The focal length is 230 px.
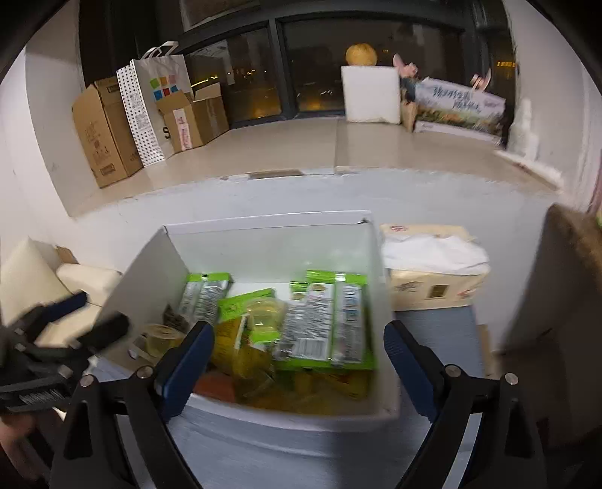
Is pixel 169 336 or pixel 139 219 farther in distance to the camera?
pixel 139 219

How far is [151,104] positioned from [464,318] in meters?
0.941

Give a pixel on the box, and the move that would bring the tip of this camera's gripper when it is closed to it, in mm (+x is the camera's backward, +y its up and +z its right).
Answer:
(271, 241), offset (-157, 60, -32)

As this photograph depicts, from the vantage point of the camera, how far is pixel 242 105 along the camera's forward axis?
745mm

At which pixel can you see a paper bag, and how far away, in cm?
[158,102], 51.8 cm

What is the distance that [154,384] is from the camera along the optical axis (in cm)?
6.4

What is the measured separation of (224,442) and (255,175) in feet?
1.238

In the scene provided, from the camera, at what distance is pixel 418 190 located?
1.035 ft

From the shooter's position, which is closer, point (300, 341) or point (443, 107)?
point (300, 341)

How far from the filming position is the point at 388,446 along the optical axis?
0.525 feet

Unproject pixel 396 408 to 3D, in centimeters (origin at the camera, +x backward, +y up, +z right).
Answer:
(-10.0, -8.2, 5.5)

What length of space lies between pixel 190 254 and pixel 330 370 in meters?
0.257

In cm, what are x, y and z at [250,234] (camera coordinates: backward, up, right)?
(-28.4, 3.2, -5.8)

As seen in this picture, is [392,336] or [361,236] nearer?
[392,336]

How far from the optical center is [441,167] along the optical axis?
304 millimetres

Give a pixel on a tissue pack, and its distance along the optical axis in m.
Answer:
[433, 271], 0.218 m

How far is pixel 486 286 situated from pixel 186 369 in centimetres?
60.5

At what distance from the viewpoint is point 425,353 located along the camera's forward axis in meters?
0.078

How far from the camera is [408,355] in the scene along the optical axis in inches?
3.20

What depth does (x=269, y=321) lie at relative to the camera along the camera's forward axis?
26.9 cm
